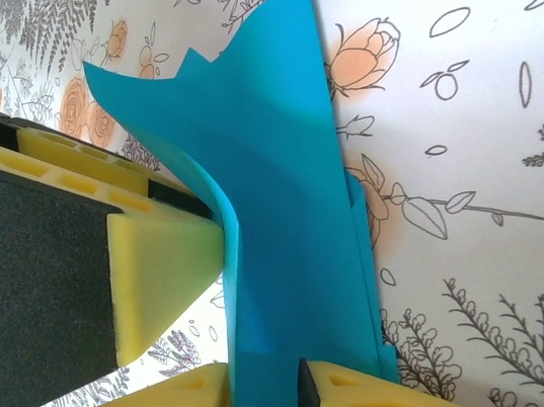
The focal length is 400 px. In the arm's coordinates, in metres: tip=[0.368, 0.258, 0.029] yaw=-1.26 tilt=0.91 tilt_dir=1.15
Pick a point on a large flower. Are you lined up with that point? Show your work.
Large flower: at (364, 59)
Going straight down, the gripper lands at: (295, 370)
Gap right in the picture ≈ 0.022 m
Gap up in the picture ≈ 0.077 m
Picture right, in the arm's axes = (cos(yaw), sin(yaw)) = (cos(-1.26), sin(-1.26)) = (0.306, -0.952)
Picture up, in the arm's axes = (-sin(yaw), cos(yaw)) = (0.952, 0.306)
Move = gap right * picture right + gap up * picture up = 0.022 * (0.306, -0.952) + 0.077 * (0.952, 0.306) = (0.080, 0.003) m
Target = tip + move = (0.368, 0.258) + (0.080, 0.003) = (0.448, 0.261) m
Distance to move = sqrt(0.080^2 + 0.003^2) = 0.080 m
Lined up (within 0.02 m)? 0.080 >= 0.02, so no
